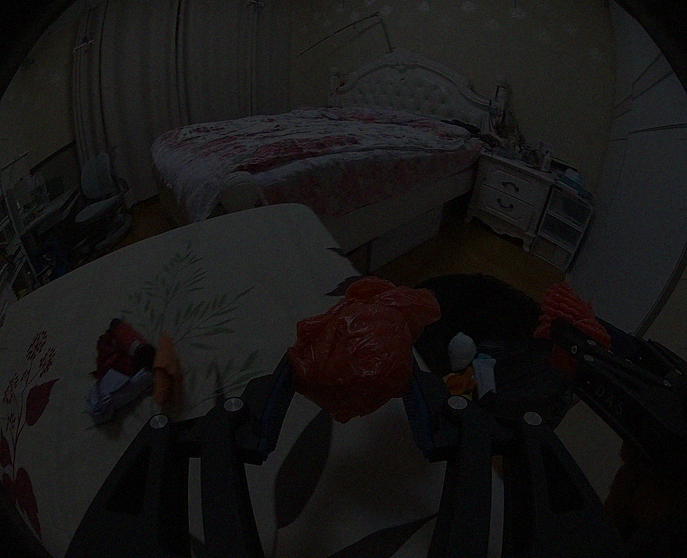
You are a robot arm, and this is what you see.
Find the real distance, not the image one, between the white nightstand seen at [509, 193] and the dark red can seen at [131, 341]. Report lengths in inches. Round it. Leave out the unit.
75
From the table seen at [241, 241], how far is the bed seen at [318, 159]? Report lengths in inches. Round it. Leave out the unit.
20
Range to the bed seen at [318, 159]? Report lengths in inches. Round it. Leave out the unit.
28
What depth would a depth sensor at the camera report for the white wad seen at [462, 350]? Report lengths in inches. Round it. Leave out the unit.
15
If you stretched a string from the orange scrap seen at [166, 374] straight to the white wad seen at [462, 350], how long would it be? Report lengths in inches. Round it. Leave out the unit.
15
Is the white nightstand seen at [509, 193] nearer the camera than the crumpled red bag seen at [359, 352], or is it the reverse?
crumpled red bag
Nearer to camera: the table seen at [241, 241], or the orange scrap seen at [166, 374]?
orange scrap
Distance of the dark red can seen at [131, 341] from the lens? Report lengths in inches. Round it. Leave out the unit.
6
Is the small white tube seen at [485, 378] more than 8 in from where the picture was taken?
Yes
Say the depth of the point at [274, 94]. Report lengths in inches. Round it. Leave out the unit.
96
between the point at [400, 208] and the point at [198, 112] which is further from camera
point at [198, 112]
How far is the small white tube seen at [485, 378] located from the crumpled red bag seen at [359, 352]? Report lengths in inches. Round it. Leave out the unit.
13
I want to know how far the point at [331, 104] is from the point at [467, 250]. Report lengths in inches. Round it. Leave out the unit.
90
